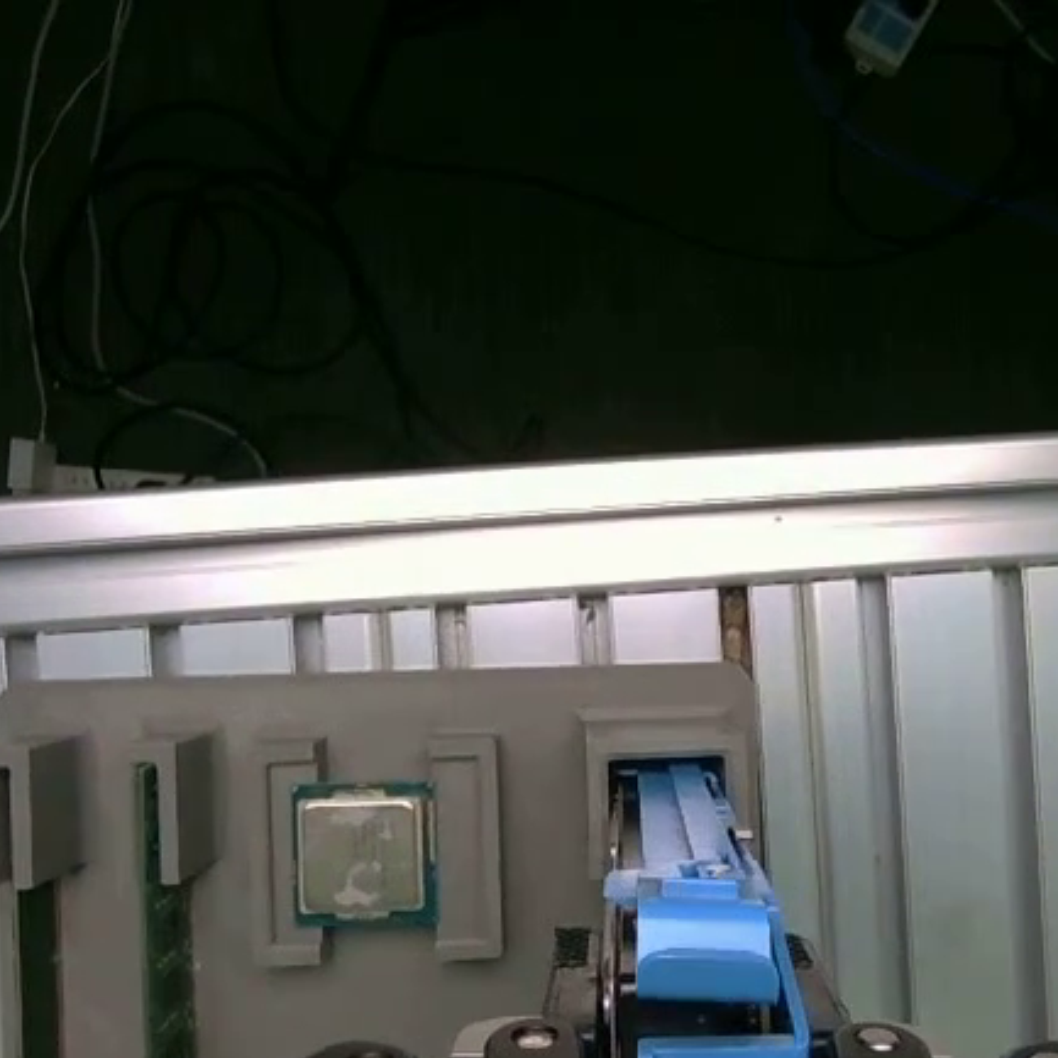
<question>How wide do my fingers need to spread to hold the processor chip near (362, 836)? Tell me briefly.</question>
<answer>The width of the processor chip near (362, 836) is 3.4 cm.</answer>
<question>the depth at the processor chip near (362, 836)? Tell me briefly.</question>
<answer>The processor chip near (362, 836) sits 25.1 cm from the camera.</answer>
